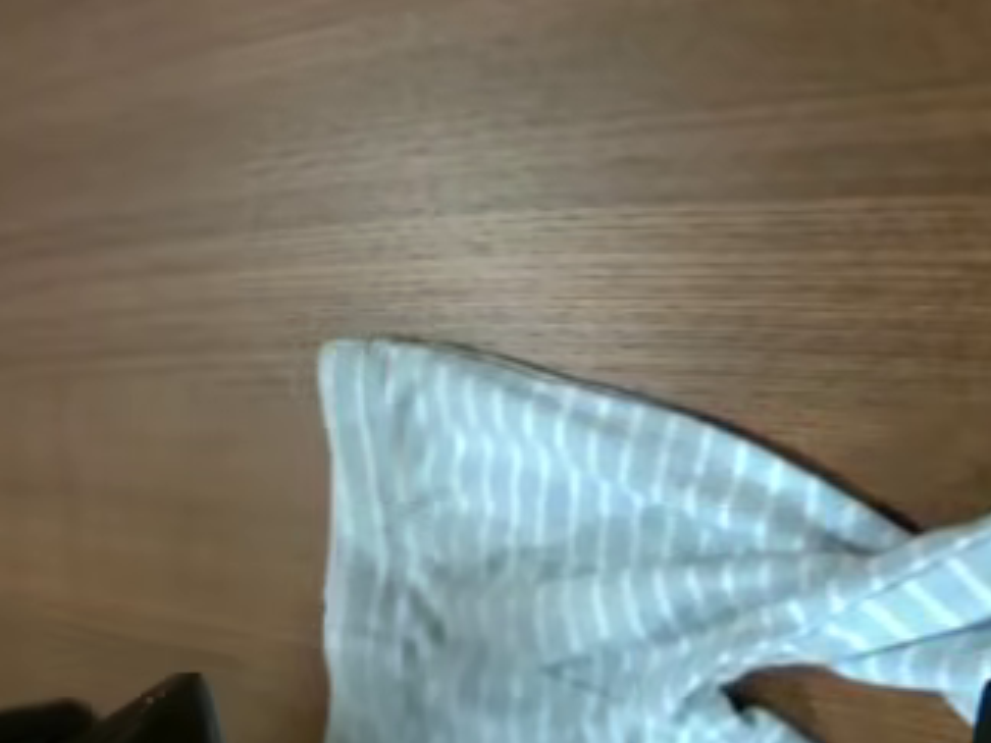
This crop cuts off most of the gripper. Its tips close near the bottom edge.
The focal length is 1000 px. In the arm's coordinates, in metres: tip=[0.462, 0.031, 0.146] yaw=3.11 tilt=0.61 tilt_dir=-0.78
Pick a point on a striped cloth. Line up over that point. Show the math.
Striped cloth: pixel (591, 561)
Where the gripper would land: (926, 496)
Offset right in the picture: about -0.091 m
Offset up in the picture: about -0.026 m
Picture right, in the arm's axes = (cos(yaw), sin(yaw)) = (cos(3.11), sin(3.11)) = (-1.000, 0.032)
Picture up, in the arm's axes = (-sin(yaw), cos(yaw)) = (-0.032, -1.000)
Move = offset right * picture right + offset up * picture up = -0.091 * (-1.000, 0.032) + (-0.026) * (-0.032, -1.000) = (0.092, 0.023) m
Goal = tip + move = (0.462, 0.031) + (0.092, 0.023) = (0.554, 0.054) m
Length of the move = sqrt(0.092^2 + 0.023^2) = 0.095 m
Lined up to begin with (within 0.02 m)? 0.095 >= 0.02, so no
